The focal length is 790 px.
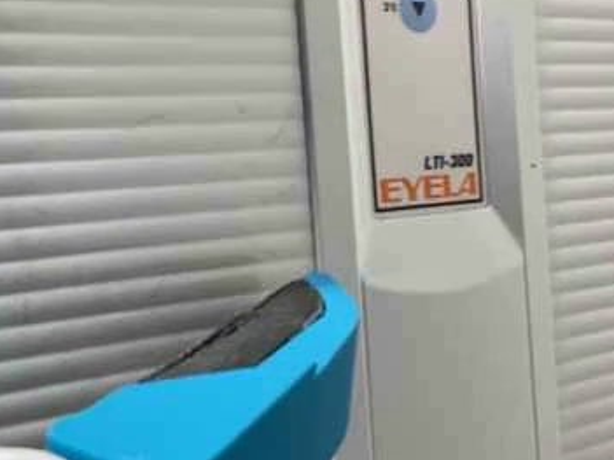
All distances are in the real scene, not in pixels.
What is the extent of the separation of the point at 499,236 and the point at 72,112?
114mm

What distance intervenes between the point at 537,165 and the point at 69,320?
0.127 metres

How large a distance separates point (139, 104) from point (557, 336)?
0.129 m

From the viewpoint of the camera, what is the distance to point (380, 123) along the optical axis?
19.7 cm

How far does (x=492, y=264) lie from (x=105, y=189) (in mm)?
103

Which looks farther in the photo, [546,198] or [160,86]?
[546,198]

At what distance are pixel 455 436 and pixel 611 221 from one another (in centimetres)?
7.4

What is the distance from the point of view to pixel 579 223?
0.221 meters

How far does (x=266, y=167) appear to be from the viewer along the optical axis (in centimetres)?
18.1

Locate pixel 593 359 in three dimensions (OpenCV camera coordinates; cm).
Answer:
(7.9, 3.5, 22.4)

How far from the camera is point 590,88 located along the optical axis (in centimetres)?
22.0

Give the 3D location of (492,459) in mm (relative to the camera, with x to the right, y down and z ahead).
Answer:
(48, 60, 211)

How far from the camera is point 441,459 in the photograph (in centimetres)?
20.5

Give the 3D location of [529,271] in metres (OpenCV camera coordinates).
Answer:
(0.059, 0.011, 0.213)

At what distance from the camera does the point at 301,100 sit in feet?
0.608

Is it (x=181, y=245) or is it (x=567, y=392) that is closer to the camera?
(x=181, y=245)

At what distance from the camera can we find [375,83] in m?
0.196

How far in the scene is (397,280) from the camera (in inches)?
7.81

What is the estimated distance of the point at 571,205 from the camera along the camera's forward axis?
0.719 feet

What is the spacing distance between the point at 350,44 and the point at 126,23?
0.056 meters
